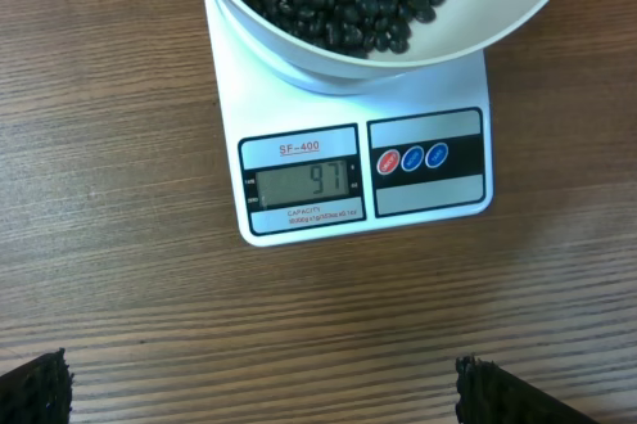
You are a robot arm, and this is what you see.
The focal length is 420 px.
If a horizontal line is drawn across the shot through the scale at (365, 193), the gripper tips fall below it.
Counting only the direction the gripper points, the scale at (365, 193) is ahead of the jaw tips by 15.6 cm.
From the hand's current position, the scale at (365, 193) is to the right.
